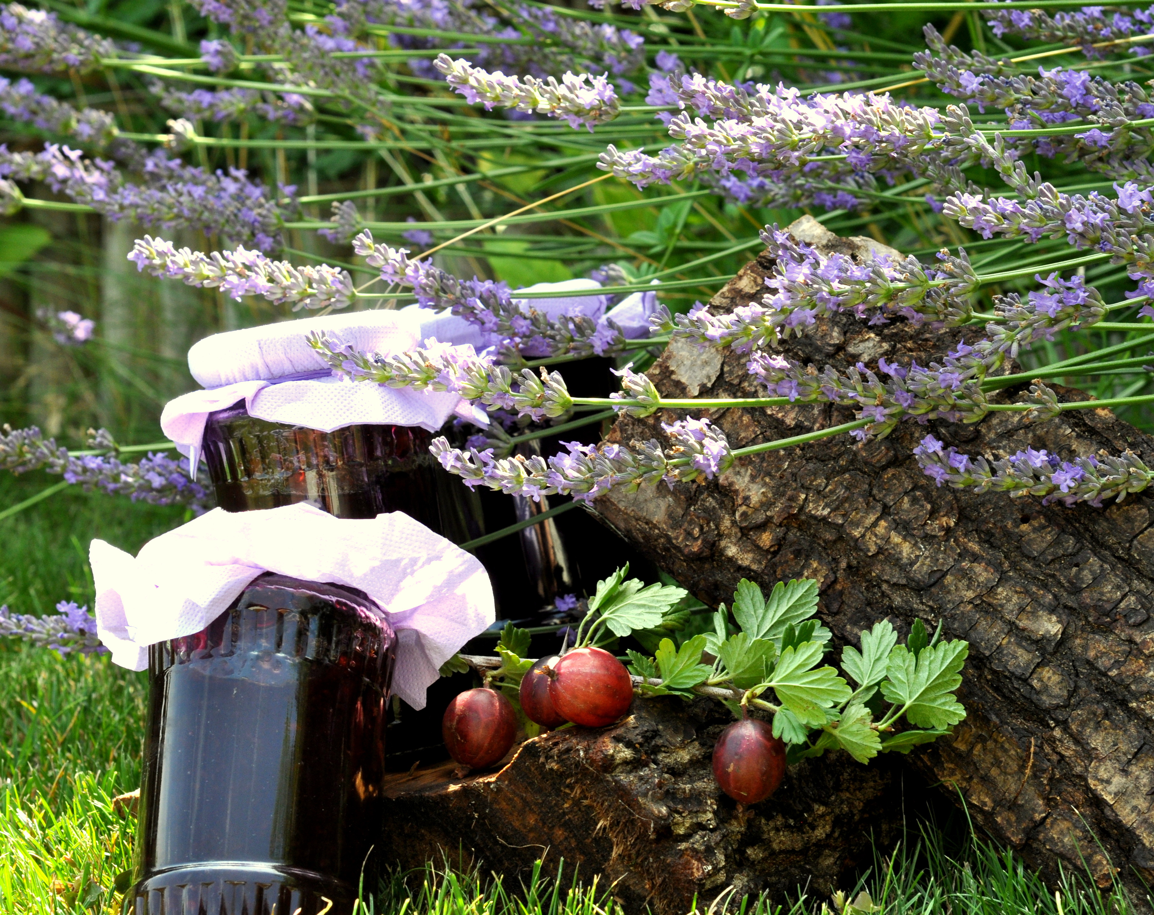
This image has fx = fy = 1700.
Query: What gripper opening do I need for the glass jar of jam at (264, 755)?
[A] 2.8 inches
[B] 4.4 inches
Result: [A] 2.8 inches
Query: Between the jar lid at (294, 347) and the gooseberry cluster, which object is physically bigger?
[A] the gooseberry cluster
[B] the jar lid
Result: [A] the gooseberry cluster
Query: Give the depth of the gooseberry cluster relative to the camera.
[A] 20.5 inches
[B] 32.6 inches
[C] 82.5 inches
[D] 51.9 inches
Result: [A] 20.5 inches
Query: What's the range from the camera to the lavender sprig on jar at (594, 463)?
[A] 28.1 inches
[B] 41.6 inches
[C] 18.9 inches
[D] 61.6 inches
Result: [C] 18.9 inches
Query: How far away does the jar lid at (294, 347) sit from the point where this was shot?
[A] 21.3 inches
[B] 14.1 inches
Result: [A] 21.3 inches
